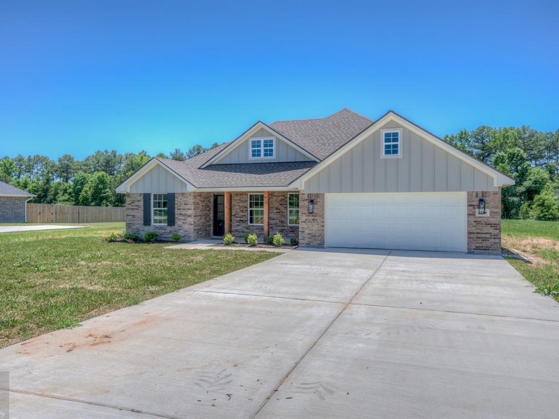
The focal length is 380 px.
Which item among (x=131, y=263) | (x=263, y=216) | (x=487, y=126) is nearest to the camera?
(x=131, y=263)

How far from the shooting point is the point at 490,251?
542 inches

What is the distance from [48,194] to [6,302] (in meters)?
57.9

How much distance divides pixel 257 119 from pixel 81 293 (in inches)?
532

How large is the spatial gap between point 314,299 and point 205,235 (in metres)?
12.6

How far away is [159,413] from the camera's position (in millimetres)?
3130

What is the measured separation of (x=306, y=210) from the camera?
1586 centimetres

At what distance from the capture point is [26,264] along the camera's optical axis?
424 inches

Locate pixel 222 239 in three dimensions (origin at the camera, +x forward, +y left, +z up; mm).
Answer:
(18427, 2764, -1460)

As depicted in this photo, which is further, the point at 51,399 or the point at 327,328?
the point at 327,328

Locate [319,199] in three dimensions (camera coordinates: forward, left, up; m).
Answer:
(15.68, -1.64, 0.40)

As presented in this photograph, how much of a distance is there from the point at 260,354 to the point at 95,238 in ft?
57.7

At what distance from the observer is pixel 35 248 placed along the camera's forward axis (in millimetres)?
14724

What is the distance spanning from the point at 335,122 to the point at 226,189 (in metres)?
8.44

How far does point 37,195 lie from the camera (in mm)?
55717

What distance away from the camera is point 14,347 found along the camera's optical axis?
4544 mm

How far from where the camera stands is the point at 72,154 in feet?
240

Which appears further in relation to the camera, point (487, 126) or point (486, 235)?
point (487, 126)

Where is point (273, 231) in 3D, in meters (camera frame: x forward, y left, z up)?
(17.84, 0.31, -1.03)

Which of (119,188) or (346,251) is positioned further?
(119,188)

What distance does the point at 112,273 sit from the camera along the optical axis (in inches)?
375

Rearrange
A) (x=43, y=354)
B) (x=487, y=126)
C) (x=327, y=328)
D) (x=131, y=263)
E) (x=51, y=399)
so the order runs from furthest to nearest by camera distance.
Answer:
(x=487, y=126), (x=131, y=263), (x=327, y=328), (x=43, y=354), (x=51, y=399)

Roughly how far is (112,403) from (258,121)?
16769 mm
